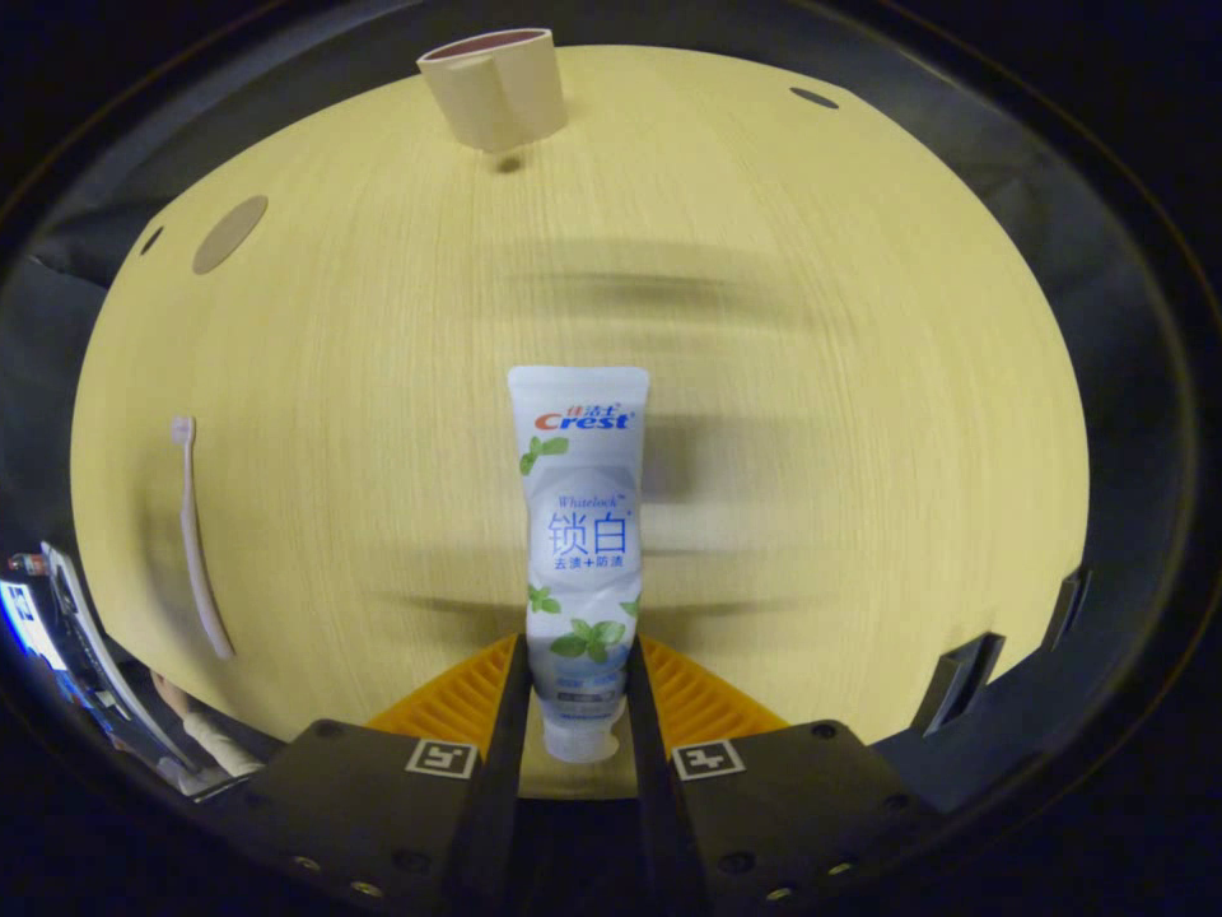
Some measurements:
Q: the toothpaste at <581, 535> how wide
(Unit: mm) Format: JSON
A: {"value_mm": 32}
Q: Can you tell how far the toothpaste at <581, 535> is from the camera, in mm? Format: JSON
A: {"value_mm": 116}
Q: What's the range from the camera to the desk at <842, 382>, in mm? Format: JSON
A: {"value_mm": 134}
